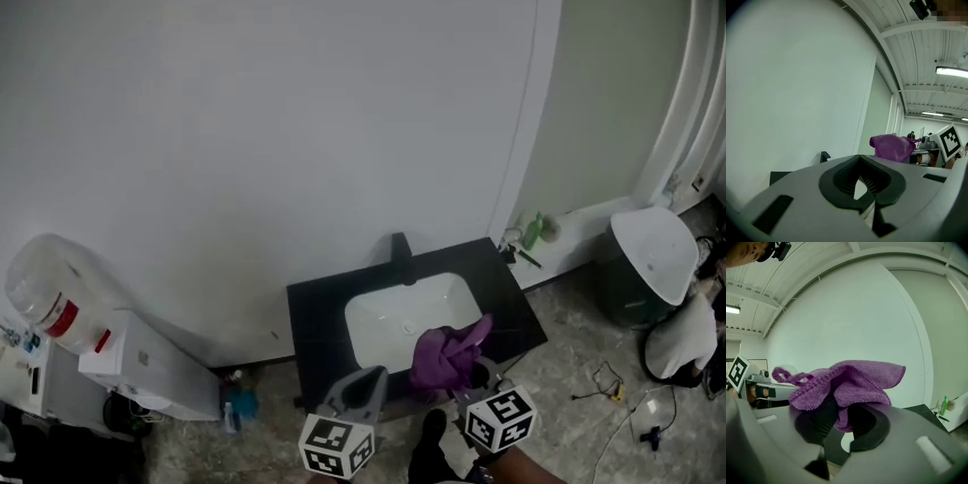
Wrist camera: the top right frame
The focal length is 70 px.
the faucet seen at (824, 156) to pixel (835, 145) dist (centimeters) = 17.0
pixel (921, 123) to pixel (905, 99) straight line (centimeters) = 280.0
range to the faucet seen at (824, 156) (centimeters) = 53.4
pixel (880, 117) to pixel (852, 84) dist (centimeters) = 128.6
Euclidean pixel (836, 136)–pixel (819, 144) (centimeters) = 17.9
farther item, pixel (836, 136) vs pixel (880, 117) = pixel (880, 117)
